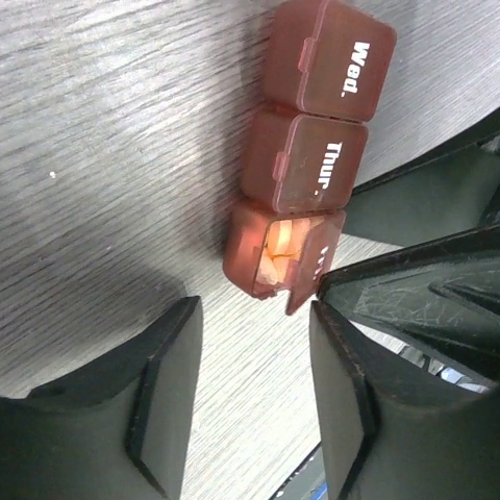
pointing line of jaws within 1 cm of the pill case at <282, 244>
No.

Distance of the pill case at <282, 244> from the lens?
14.0 cm.

